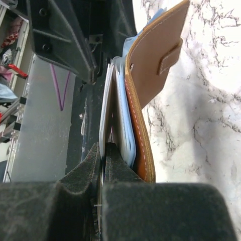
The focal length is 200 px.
The brown cover at [153, 65] lies at roughly 0.153m from the camera.
For the point at [6, 62] versus the pale sheet at [107, 108], closer to the camera is the pale sheet at [107, 108].
The point at [70, 70] lies at roughly 0.166m from the camera.
Relative to the camera, the point at [14, 99] sits at a depth of 1.939m.
As the crow flies, the brown cover at [153, 65] to the pale sheet at [107, 108] is 0.064m.
The actual distance between the point at [6, 62] and the point at [134, 43] is close to 2.513m.
The distance between the camera and the point at [13, 99] comes out to 1.936m.
The point at [134, 43] is at a depth of 0.124m.
